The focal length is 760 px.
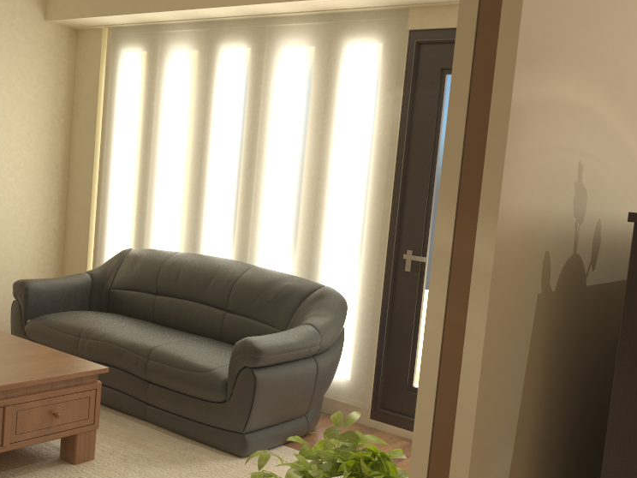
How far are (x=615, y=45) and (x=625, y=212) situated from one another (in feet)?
1.34

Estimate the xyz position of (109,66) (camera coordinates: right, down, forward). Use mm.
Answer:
(-1706, -1406, 6304)

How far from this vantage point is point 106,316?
17.0 ft

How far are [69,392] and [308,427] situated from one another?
56.0 inches

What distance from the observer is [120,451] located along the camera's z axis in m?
3.99

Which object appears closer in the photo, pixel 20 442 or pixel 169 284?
pixel 20 442

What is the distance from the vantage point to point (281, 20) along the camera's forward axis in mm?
5187

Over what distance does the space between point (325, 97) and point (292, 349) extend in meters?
1.74

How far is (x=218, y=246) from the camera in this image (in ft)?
18.2

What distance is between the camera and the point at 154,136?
5.97 metres

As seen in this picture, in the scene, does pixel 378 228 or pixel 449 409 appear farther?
pixel 378 228

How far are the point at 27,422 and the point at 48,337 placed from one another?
157 centimetres

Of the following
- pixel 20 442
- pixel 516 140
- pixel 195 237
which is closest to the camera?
pixel 516 140

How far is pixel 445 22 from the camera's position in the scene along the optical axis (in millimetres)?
4433

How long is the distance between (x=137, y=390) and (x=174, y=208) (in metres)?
1.73

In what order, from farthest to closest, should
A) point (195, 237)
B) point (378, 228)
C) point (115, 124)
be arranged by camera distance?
point (115, 124) → point (195, 237) → point (378, 228)

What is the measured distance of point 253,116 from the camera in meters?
5.34

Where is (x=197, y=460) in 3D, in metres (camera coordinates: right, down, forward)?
(-0.63, 1.15, 3.96)

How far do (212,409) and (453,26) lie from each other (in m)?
2.57

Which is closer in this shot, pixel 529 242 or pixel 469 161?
pixel 469 161

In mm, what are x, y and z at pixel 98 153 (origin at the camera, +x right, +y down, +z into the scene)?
(-1851, -715, 6480)

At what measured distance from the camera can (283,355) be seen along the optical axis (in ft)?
13.5

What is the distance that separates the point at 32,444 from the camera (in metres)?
3.55
